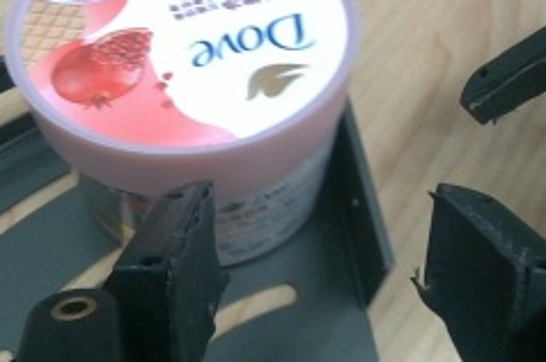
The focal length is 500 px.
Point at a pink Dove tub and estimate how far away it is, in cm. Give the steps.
Location: (182, 37)
Opposite edges: (7, 31), (337, 121)
Size in pixels = sqrt((337 - 7)**2 + (121 - 31)**2) = 342 px
Physical size ~ 9.1 cm
Depth = focal length * physical size / size in pixels = 500 * 9.1 / 342 = 13.3 cm
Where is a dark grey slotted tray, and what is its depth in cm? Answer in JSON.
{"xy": [292, 360], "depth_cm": 16.0}
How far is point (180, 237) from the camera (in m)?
0.082
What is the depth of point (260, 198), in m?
0.142
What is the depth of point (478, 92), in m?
0.172
